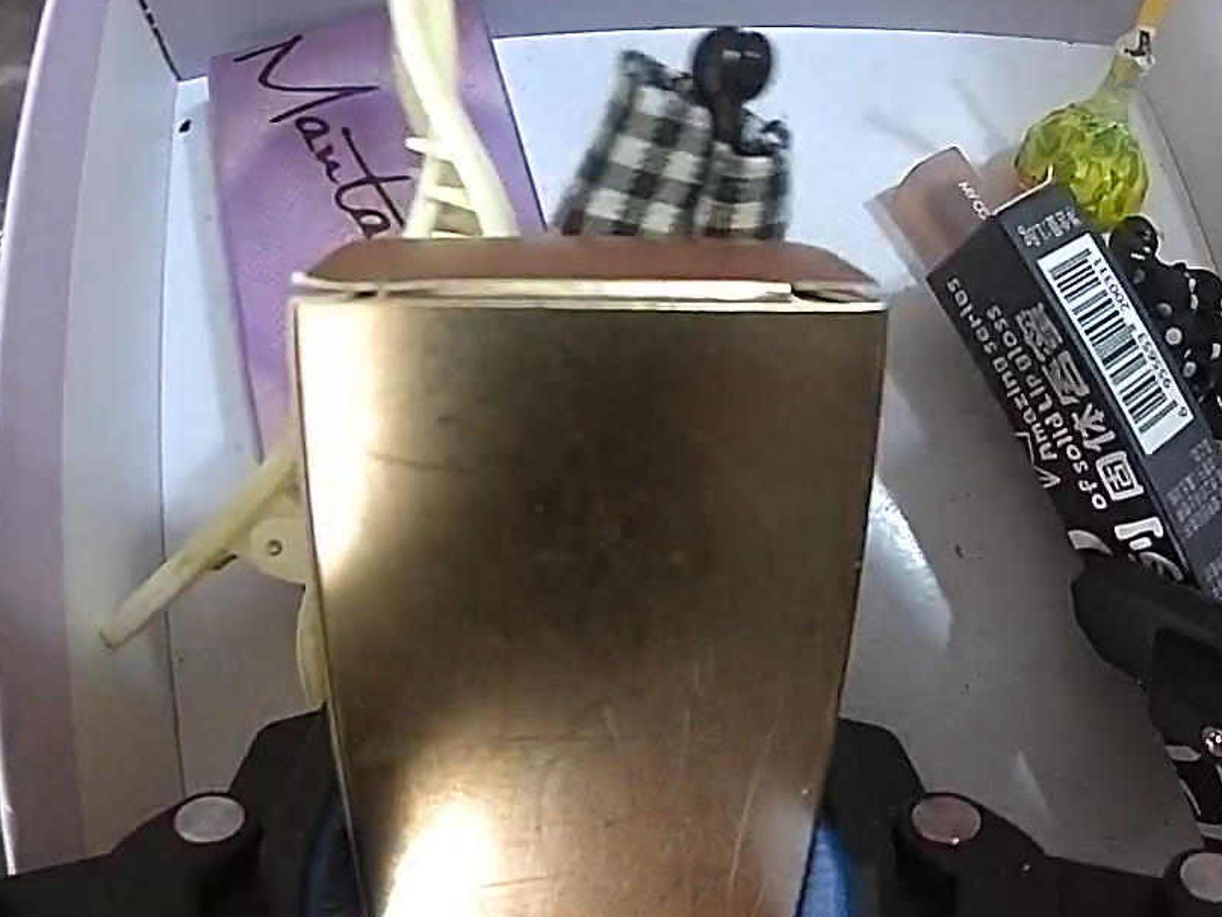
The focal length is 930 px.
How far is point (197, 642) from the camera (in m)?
0.133
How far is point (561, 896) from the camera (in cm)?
8.0
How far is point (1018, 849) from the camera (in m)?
0.070
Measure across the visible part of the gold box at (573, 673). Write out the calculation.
Physical size ~ 4.3 cm
Endpoints: (328, 673), (843, 673)
Size in pixels = 843 - 328 = 515 px
